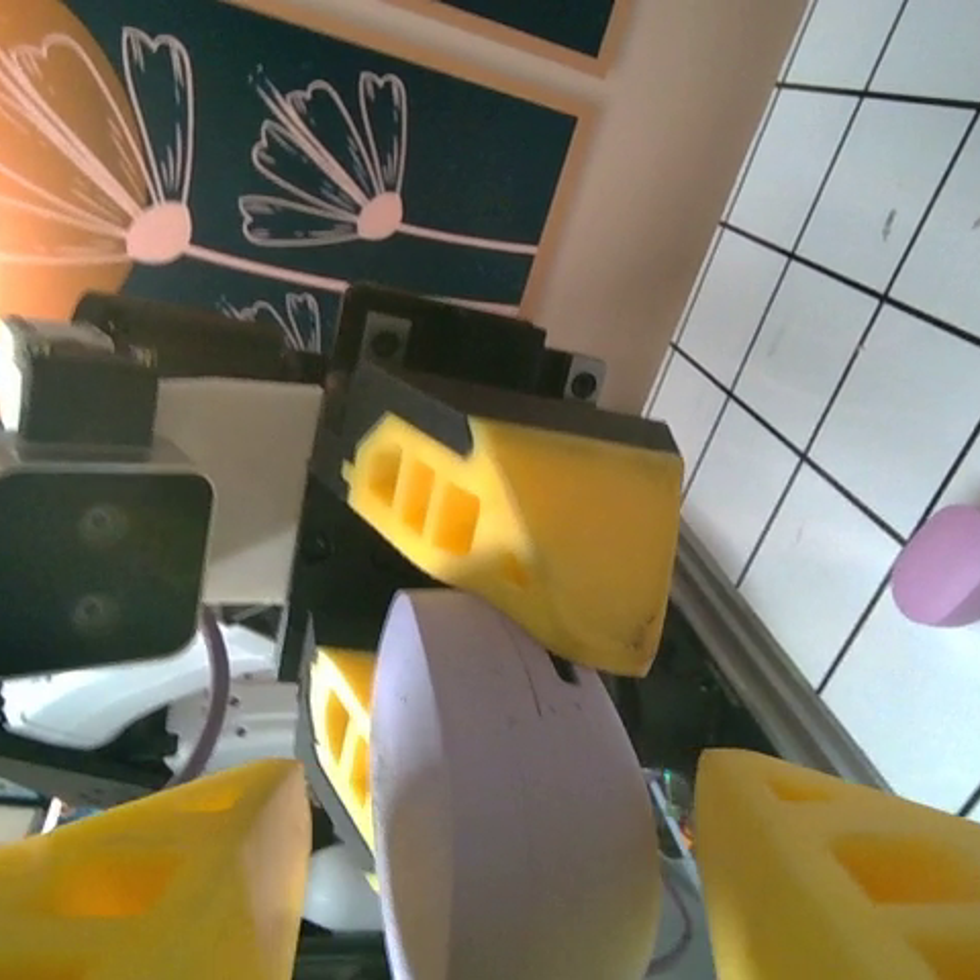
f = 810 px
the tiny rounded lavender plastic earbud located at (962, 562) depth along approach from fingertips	9 in
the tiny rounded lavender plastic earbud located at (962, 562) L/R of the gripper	Right
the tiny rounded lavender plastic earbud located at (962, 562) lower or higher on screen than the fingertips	Higher
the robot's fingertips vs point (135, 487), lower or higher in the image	Lower
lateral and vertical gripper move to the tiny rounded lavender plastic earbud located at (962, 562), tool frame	Right by 8 in, down by 4 in
